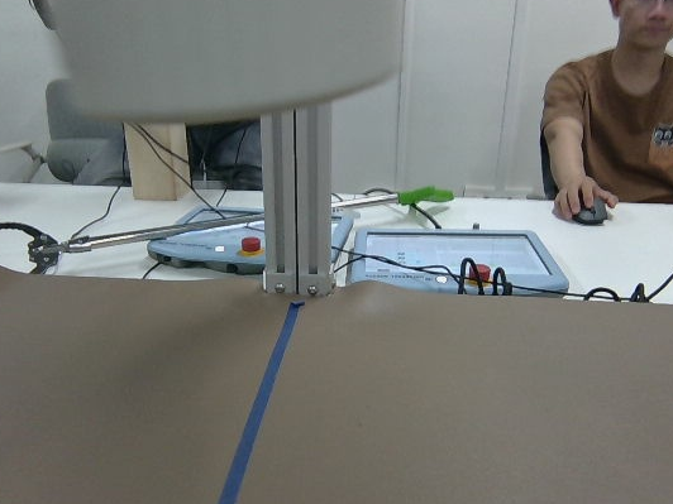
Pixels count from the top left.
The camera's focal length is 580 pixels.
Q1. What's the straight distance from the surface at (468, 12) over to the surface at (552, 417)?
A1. Close to 212.5 centimeters.

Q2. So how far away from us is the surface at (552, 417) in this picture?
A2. Maybe 41.4 centimeters.

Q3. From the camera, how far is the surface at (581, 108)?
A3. Looks like 150.4 centimeters.

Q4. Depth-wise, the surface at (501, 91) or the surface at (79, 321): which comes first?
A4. The closer one is the surface at (79, 321).

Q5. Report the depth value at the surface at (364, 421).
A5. 41.1 centimeters.

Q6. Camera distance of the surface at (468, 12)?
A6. Estimated at 223.7 centimeters.

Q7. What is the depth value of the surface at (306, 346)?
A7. The camera is 50.2 centimeters from the surface at (306, 346).

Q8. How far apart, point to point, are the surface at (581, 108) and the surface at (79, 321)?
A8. 136.7 centimeters or so.

